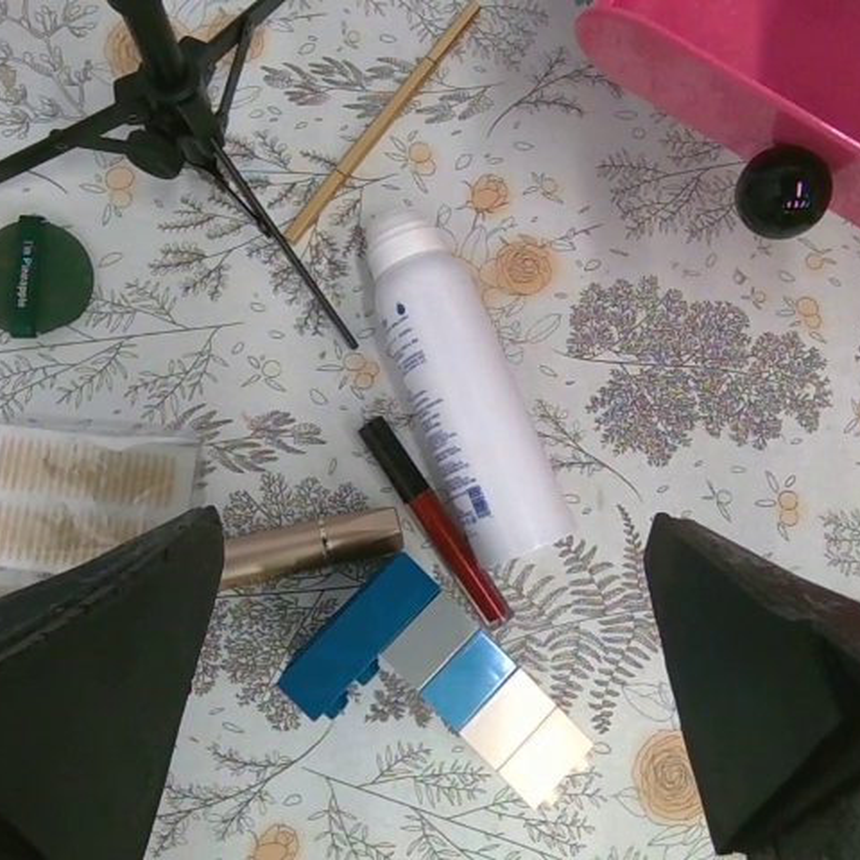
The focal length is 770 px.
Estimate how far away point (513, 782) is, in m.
0.27
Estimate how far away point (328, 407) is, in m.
0.34
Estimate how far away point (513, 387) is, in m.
0.32
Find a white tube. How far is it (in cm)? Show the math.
Position in the image: (445, 353)
Opposite edges: (386, 213), (527, 552)
Size in pixels = √((527 − 386)² + (552 − 213)²) = 367 px
Actual size ≈ 15.3 cm
Depth = focal length × actual size ÷ size in pixels = 770 × 15.3 ÷ 367 = 32.1 cm
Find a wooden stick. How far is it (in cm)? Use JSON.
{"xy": [429, 61], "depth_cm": 37.2}
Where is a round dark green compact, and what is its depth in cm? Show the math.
Position in the image: (33, 269)
Opposite edges: (7, 330), (58, 228)
Size in pixels = √((58 − 7)² + (330 − 228)²) = 114 px
Actual size ≈ 5.0 cm
Depth = focal length × actual size ÷ size in pixels = 770 × 5.0 ÷ 114 = 33.8 cm
